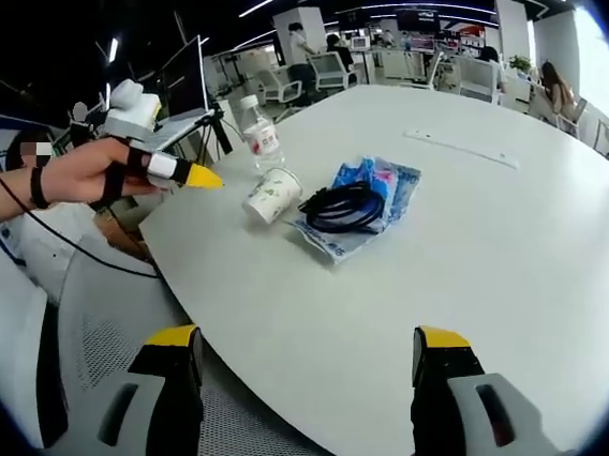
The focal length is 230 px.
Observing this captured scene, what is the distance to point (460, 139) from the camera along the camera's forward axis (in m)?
0.428

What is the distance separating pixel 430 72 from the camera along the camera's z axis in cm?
141.5

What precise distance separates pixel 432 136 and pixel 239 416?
2.079 feet

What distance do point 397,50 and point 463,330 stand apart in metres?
5.858

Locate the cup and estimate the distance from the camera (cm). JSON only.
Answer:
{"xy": [272, 195], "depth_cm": 33.3}

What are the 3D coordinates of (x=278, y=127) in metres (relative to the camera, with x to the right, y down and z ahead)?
(-0.087, -0.337, 0.706)

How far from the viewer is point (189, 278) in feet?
1.039

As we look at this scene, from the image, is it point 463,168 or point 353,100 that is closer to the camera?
point 463,168

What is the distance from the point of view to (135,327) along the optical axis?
0.211 meters

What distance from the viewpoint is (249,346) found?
224mm

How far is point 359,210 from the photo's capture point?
0.273 m

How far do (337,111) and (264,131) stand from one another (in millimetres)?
435

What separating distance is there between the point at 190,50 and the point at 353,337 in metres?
0.756

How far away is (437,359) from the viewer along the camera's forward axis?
7.0 centimetres

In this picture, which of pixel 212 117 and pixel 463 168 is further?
pixel 212 117

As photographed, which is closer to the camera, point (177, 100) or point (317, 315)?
point (317, 315)

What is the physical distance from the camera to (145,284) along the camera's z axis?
300 millimetres

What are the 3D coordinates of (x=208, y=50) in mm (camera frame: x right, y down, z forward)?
(-2319, -4340, 3879)
